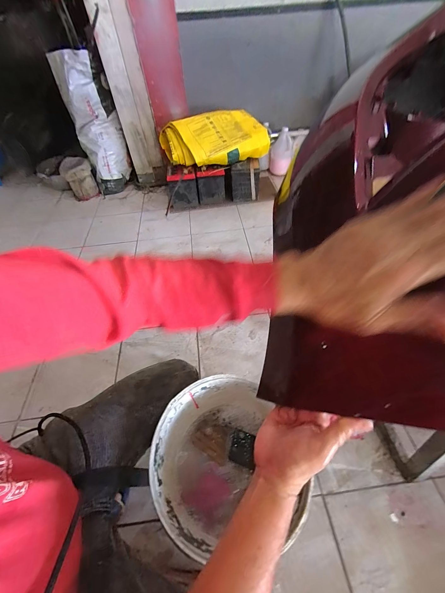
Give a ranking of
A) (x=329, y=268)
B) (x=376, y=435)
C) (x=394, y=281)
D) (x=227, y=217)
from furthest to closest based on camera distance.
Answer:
(x=227, y=217) > (x=376, y=435) > (x=329, y=268) > (x=394, y=281)

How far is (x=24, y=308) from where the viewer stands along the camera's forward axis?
216mm

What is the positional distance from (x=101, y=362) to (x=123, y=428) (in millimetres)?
483

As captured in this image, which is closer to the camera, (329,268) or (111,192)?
(329,268)

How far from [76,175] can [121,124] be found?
40.5 centimetres

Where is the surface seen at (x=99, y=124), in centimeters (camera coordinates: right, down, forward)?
(-69.7, -97.5, 141.8)

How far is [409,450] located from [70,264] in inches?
36.17

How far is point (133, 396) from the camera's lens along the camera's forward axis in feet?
1.826

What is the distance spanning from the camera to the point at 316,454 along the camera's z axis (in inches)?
10.62

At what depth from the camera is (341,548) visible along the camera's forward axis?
23.28 inches

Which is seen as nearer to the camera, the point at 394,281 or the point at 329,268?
the point at 394,281

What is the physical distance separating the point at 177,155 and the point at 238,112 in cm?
43.9

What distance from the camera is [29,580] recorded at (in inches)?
8.85

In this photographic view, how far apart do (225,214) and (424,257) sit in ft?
4.676

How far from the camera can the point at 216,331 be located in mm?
984

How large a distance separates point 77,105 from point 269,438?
5.720 ft

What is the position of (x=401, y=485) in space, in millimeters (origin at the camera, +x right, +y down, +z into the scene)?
(475, 500, 664)

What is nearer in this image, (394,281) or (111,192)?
(394,281)

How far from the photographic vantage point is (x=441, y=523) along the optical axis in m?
0.606

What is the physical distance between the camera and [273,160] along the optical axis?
1.765 metres

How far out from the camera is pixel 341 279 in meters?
0.235

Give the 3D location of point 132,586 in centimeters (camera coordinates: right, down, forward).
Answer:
(-11.7, 37.5, 32.5)

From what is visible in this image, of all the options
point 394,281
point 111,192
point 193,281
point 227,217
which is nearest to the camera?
point 394,281
